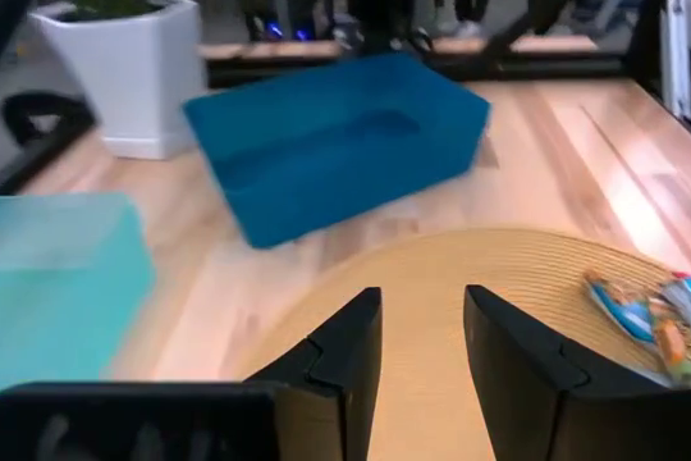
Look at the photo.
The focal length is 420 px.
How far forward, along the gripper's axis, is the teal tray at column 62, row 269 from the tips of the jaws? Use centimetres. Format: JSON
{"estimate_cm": 20.7}
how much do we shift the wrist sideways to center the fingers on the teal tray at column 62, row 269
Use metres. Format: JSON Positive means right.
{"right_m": -0.277}
